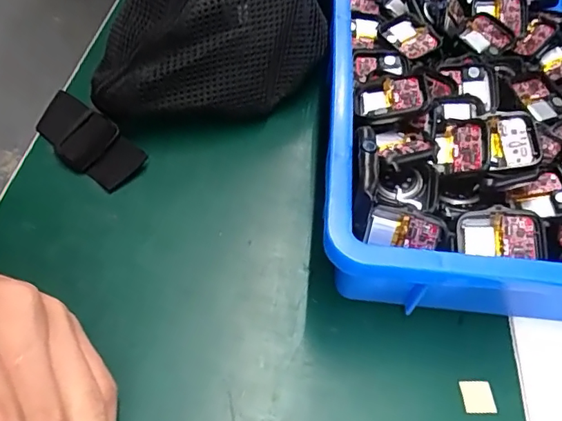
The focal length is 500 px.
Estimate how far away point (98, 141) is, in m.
0.312
